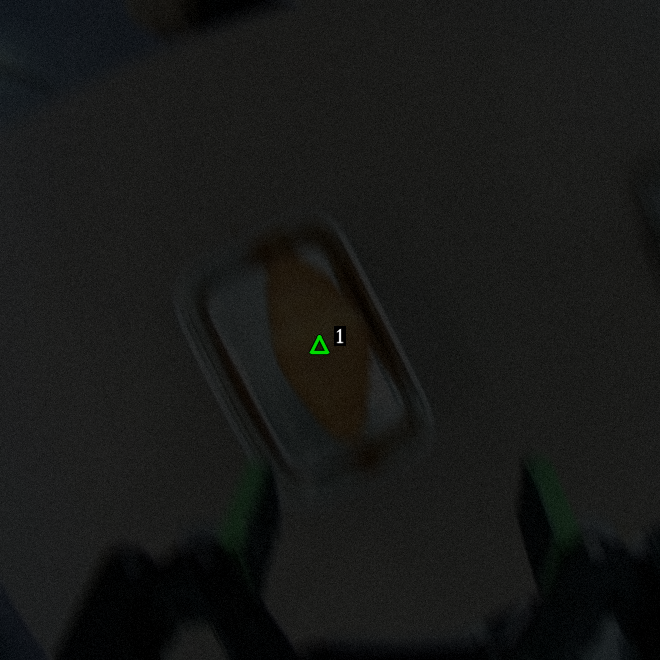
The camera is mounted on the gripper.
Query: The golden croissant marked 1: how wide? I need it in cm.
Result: Around 7.1 cm
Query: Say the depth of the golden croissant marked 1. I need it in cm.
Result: Around 33.7 cm
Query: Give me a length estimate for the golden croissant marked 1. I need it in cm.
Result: Around 12.1 cm
